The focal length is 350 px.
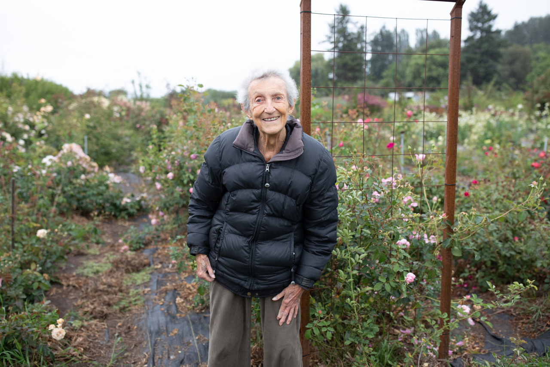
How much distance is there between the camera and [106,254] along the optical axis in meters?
3.72

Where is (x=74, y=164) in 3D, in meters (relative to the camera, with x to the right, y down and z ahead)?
(-2.61, -0.25, 4.59)

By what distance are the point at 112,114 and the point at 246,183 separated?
8765 mm

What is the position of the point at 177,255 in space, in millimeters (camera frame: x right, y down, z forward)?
(-682, 506, 2477)

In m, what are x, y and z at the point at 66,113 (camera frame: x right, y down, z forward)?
(-4.61, -1.54, 7.81)

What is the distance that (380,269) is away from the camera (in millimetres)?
1804

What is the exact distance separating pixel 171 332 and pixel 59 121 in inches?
238

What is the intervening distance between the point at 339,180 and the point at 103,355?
71.0 inches

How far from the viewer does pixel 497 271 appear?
9.10ft

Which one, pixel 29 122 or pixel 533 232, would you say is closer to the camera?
pixel 533 232

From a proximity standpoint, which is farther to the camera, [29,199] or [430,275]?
[29,199]

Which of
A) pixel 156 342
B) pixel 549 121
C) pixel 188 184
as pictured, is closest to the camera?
pixel 156 342

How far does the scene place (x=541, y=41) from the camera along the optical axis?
30750mm

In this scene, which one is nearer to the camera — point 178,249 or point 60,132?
point 178,249

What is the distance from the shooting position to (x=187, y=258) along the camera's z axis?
8.78 feet

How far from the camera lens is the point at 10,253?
253cm

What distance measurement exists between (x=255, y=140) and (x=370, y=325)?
43.6 inches

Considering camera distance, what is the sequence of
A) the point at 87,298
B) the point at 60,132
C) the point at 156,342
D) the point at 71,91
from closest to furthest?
the point at 156,342
the point at 87,298
the point at 60,132
the point at 71,91

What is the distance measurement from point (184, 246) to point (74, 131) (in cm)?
503

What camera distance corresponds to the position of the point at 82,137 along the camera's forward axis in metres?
6.50

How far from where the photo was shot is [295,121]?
155 centimetres

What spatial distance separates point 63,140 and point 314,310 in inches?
242

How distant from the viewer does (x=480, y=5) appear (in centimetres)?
2795
